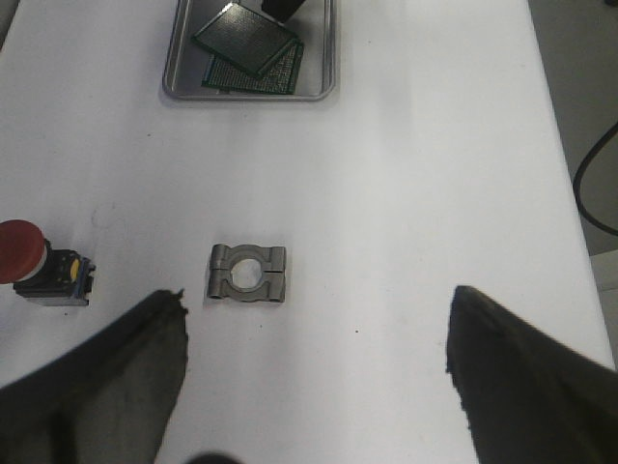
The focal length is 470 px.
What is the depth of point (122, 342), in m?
0.084
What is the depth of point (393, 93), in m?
0.405
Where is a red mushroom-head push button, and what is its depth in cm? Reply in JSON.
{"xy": [39, 266], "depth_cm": 28.2}
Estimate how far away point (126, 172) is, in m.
0.380
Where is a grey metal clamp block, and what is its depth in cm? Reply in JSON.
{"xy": [248, 274], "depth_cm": 33.8}
